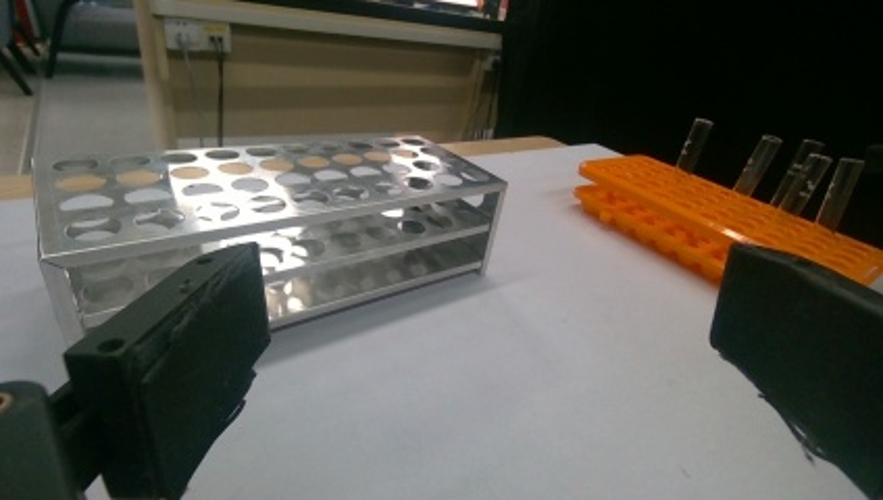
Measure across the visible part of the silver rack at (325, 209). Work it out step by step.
Real size ≈ 24.0 cm
Opposite edges: (41, 251), (496, 219)
Apparent size = √((496 − 41)² + (251 − 219)²) = 456 px
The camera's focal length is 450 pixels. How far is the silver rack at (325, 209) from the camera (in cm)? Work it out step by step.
Distance = focal length × real size ÷ apparent size = 450 × 24.0 ÷ 456 = 23.7 cm
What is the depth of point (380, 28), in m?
1.531
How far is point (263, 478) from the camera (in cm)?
17.9
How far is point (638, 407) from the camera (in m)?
0.248
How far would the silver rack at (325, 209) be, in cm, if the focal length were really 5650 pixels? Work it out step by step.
Distance = focal length × real size ÷ apparent size = 5650 × 24.0 ÷ 456 = 297.4 cm
